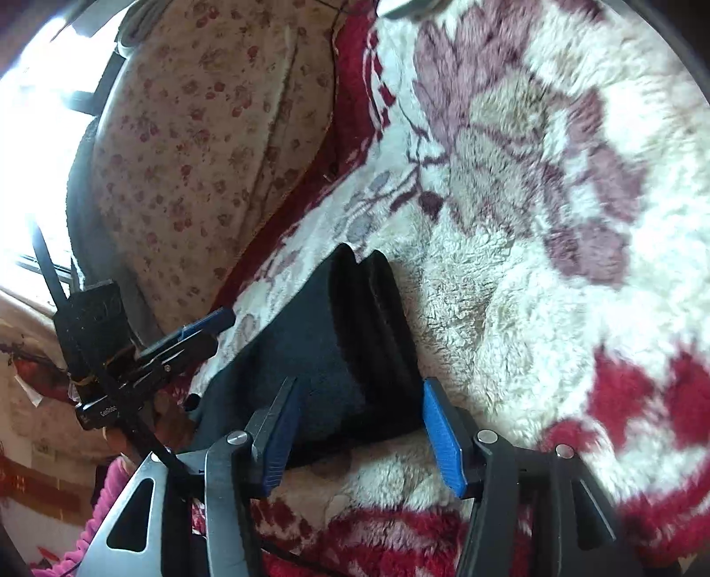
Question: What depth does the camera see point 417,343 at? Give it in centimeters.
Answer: 14.1

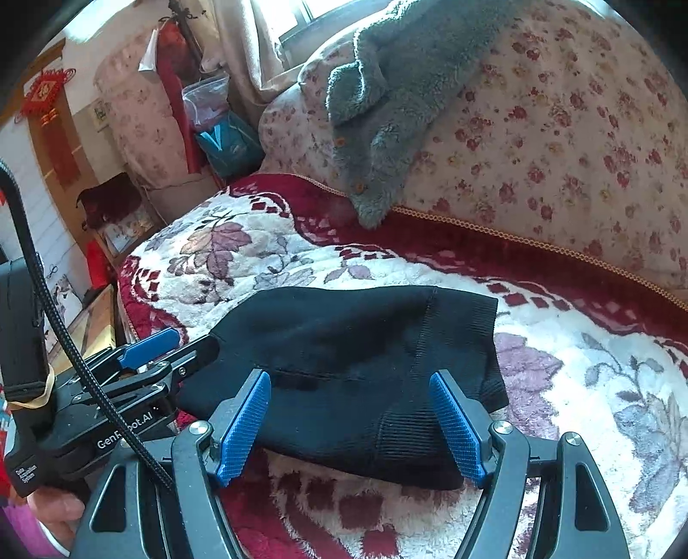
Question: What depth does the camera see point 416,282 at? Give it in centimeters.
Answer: 32.5

